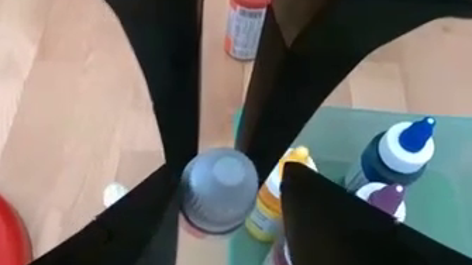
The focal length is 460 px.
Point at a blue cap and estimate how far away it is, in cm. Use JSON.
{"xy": [416, 134], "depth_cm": 25.5}
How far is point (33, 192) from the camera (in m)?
0.347
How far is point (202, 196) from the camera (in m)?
0.102
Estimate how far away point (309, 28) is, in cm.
9.2
